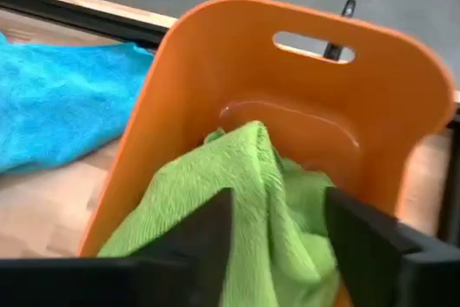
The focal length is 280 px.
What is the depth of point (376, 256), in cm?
6.9
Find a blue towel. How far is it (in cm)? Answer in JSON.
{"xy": [56, 92], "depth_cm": 29.1}
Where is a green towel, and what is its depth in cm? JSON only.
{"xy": [282, 273], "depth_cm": 16.1}
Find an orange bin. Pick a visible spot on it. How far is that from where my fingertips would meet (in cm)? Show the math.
Where the fingertips would meet: at (283, 199), depth ≈ 10.9 cm
Orange bin: at (348, 114), depth ≈ 26.9 cm
Ahead = object depth - fingertip depth = 26.9 - 10.9 = 16.0 cm
Right of the fingertips ≈ 7.7 cm
Down from the fingertips ≈ -5.4 cm
Straight-line distance = √(ahead² + right² + down²) = √(16.0² + 7.7² + (-5.4)²) = 18.6 cm
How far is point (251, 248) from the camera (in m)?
0.150
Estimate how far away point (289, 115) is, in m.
0.288
